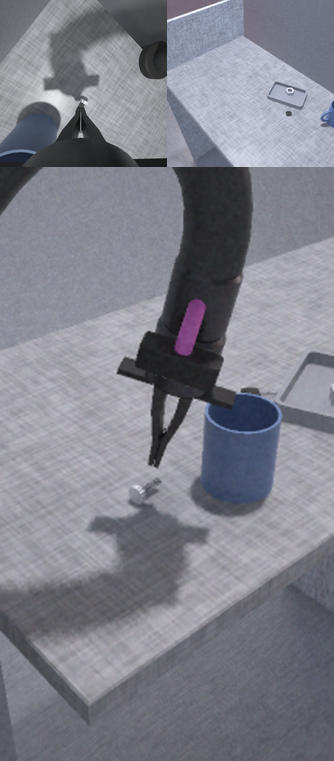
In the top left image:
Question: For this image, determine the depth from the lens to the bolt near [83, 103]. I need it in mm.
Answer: about 173 mm

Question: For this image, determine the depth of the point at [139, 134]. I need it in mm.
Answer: about 239 mm

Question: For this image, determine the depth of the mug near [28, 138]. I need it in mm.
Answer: about 105 mm

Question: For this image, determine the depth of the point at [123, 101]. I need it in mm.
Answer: about 216 mm

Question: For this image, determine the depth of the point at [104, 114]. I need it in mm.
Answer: about 207 mm

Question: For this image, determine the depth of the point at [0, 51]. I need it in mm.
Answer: about 903 mm

